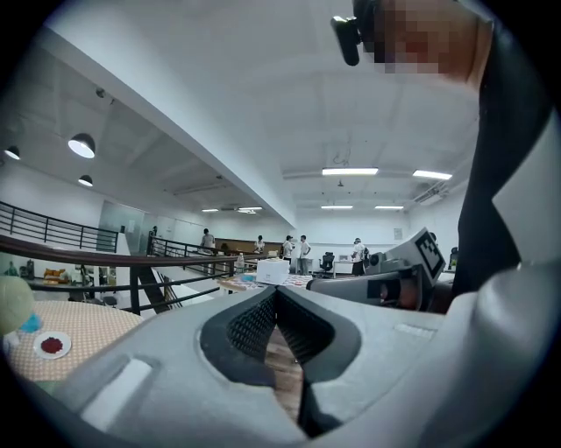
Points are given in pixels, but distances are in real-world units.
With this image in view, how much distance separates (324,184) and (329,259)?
3141 millimetres

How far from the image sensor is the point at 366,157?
3055 mm

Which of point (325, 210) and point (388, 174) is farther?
point (325, 210)

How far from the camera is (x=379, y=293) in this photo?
9.6 cm

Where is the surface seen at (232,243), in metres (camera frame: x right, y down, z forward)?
(-2.110, 1.054, 6.132)

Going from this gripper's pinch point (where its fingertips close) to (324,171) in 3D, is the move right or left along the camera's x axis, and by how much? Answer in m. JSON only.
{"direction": "right", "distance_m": 1.030}

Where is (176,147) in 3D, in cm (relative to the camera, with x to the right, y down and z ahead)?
(-282.1, -210.7, 291.7)

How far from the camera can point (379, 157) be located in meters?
2.896

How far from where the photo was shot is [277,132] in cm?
265.9

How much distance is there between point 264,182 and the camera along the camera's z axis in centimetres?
286.2

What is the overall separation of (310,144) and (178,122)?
2.868 meters

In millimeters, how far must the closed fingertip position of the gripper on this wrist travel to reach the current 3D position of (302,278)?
1922

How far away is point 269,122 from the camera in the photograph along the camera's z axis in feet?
7.917

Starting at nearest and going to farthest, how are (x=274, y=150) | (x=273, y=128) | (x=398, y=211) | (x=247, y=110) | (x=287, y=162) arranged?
(x=247, y=110), (x=273, y=128), (x=274, y=150), (x=287, y=162), (x=398, y=211)

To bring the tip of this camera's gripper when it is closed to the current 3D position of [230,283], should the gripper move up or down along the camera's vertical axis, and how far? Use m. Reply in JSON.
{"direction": "down", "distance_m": 0.620}

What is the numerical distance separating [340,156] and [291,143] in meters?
1.398

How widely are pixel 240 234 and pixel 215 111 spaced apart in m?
5.365

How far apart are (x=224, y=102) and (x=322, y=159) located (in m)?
2.818

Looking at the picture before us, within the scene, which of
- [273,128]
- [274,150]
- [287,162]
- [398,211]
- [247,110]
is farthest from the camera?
[398,211]

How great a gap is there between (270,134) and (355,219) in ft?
17.719

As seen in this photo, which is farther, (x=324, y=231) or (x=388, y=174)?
(x=324, y=231)

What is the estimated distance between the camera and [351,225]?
19.239 feet

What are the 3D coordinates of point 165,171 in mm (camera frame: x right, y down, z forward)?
(-4141, -1894, 3887)

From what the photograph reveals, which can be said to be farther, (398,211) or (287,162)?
(398,211)

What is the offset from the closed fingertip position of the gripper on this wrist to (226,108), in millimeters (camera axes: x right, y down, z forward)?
(-750, -1746, 1424)

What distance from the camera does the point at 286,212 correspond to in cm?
457.2

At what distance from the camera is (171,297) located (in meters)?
3.767
